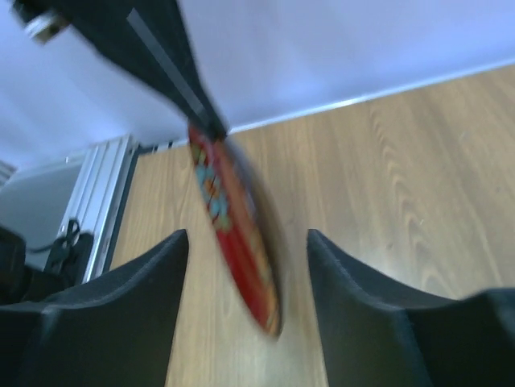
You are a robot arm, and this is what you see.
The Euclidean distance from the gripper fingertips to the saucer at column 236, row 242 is 6 millimeters.
